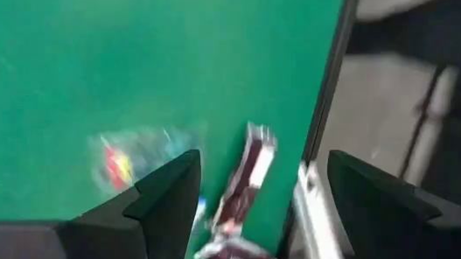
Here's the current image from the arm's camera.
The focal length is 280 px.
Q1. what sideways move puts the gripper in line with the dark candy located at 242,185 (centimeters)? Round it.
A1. 1 left

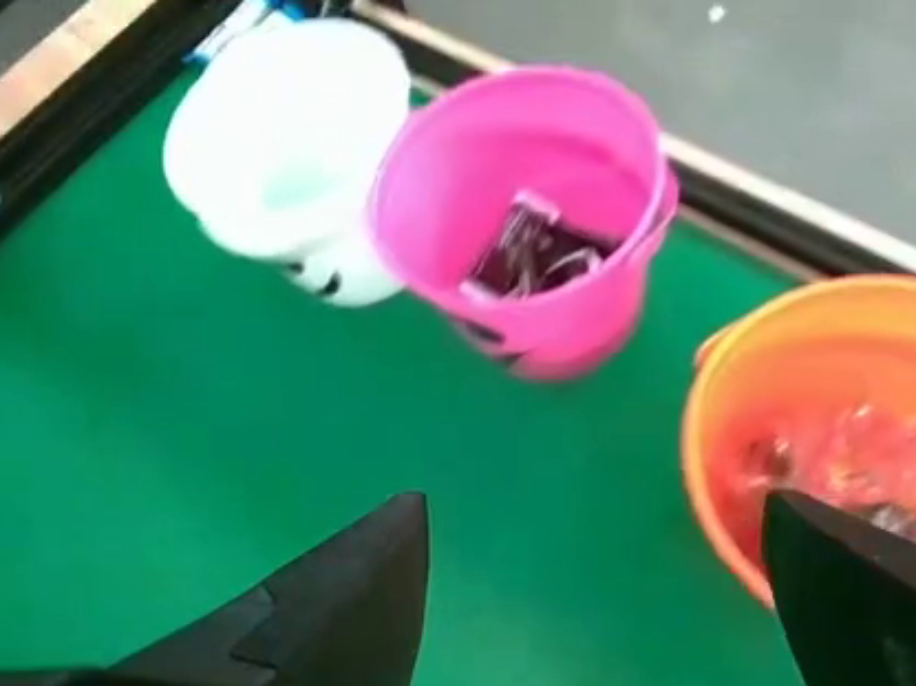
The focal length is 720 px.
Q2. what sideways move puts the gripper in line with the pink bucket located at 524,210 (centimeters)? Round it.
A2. 2 left

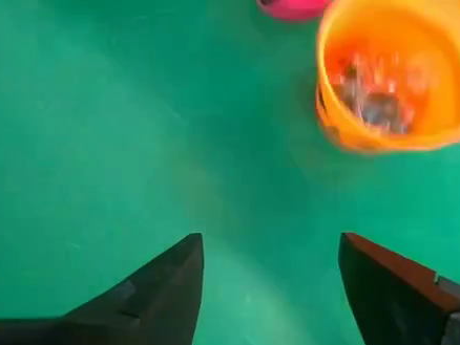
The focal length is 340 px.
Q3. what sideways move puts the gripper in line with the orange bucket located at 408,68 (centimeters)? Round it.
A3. 15 right

